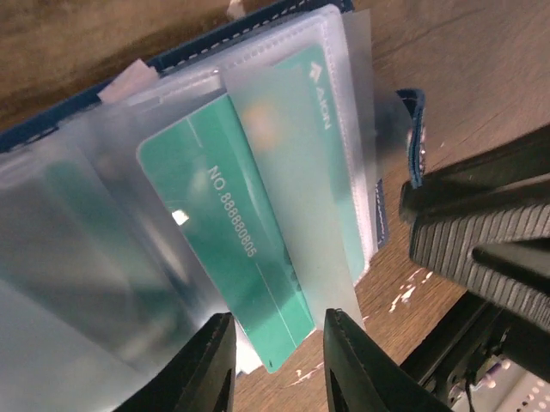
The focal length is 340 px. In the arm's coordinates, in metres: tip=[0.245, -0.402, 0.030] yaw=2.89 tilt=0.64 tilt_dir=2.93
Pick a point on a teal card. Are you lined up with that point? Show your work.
Teal card: at (199, 166)
Going straight down, the gripper lands at: (263, 314)
Offset right in the image ~ -0.015 m
Offset up in the image ~ 0.049 m
Image right, in the arm's axes = (cos(yaw), sin(yaw)) = (cos(2.89), sin(2.89)) = (-0.969, 0.249)
Image up, in the arm's axes = (-sin(yaw), cos(yaw)) = (-0.249, -0.969)
Move = offset right * image right + offset up * image up = -0.015 * (-0.969, 0.249) + 0.049 * (-0.249, -0.969) = (0.002, -0.051) m
Goal = tip + move = (0.245, -0.402) + (0.002, -0.051) = (0.247, -0.453) m
Distance to move = sqrt(0.002**2 + (-0.051)**2) = 0.051 m
Lined up (within 0.02 m)? 0.051 >= 0.02, so no
